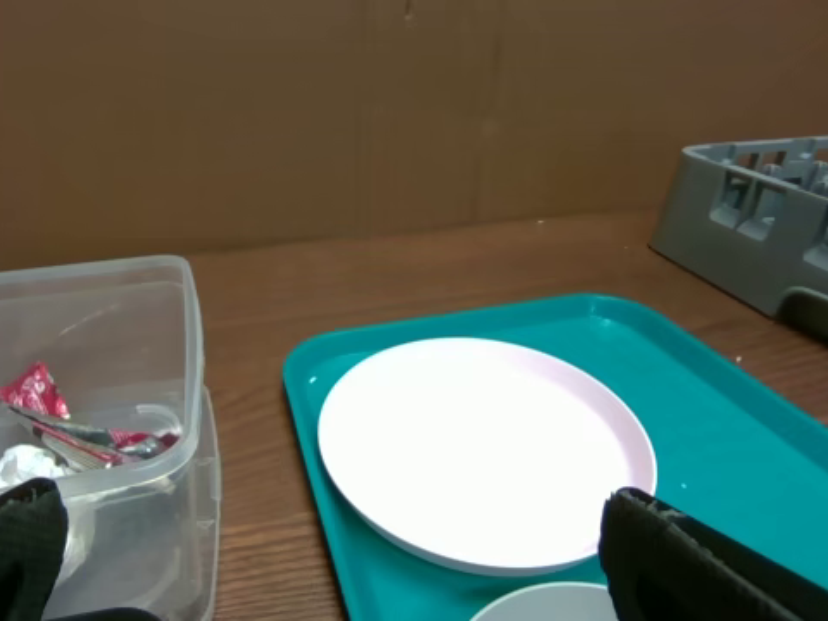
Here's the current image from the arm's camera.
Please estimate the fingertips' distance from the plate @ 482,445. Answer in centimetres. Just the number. 26.1
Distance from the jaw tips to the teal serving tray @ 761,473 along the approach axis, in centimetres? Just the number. 17.5
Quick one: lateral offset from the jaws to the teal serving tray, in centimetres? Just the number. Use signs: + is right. 24.4
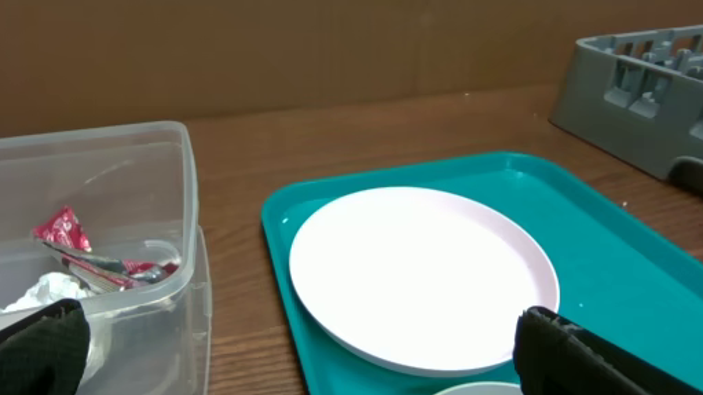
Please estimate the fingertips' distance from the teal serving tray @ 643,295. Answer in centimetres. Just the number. 33.7
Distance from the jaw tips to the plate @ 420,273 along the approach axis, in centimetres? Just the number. 19.7
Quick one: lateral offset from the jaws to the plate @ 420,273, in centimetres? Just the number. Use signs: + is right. 8.8
